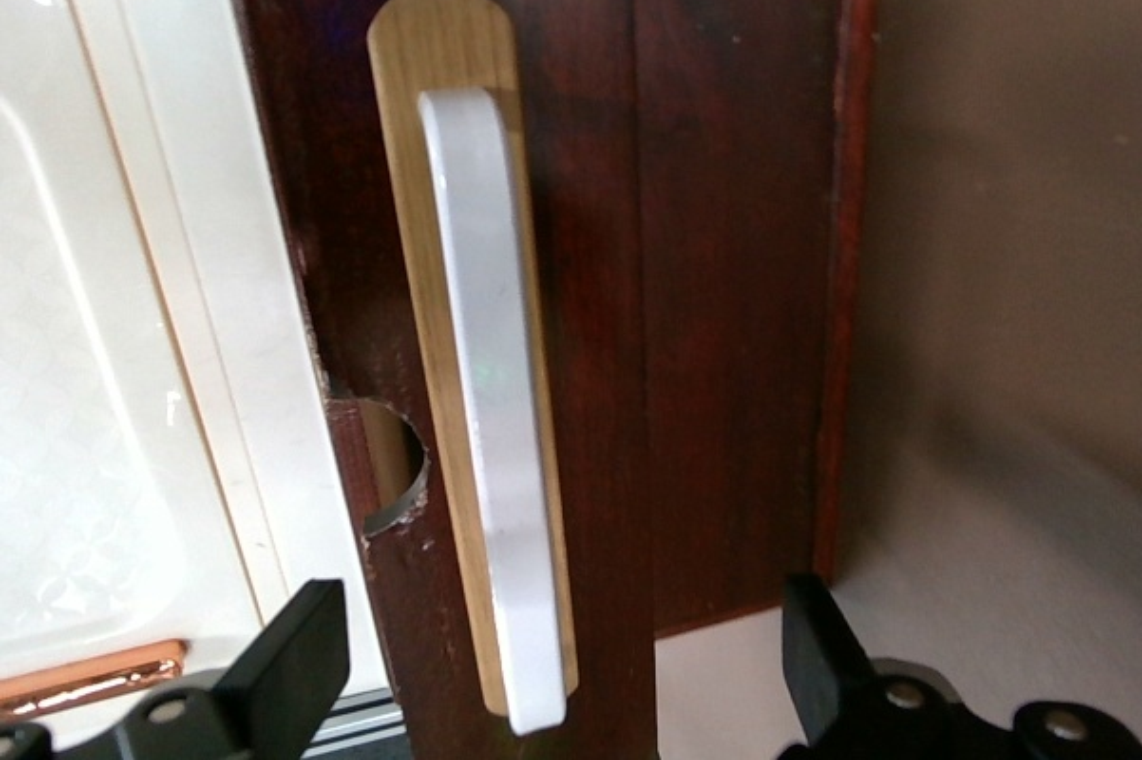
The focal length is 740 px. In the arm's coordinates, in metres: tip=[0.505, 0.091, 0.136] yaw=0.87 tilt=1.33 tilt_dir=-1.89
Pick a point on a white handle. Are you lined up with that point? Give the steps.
White handle: at (498, 420)
Where the gripper would land if lowered vertically: (1101, 429)
Gap right in the image ≈ -0.012 m
Gap up in the image ≈ 0.029 m
Image right, in the arm's axes = (cos(yaw), sin(yaw)) = (cos(0.87), sin(0.87)) = (0.645, 0.764)
Image up, in the arm's axes = (-sin(yaw), cos(yaw)) = (-0.764, 0.645)
Move = gap right · image right + gap up · image up = -0.012 · (0.645, 0.764) + 0.029 · (-0.764, 0.645) = (-0.030, 0.010) m
Goal = tip + move = (0.505, 0.091) + (-0.030, 0.010) = (0.475, 0.101) m
Distance to move = √((-0.030)² + 0.010²) = 0.032 m
Lined up (within 0.02 m)? 0.032 ≥ 0.02, so no
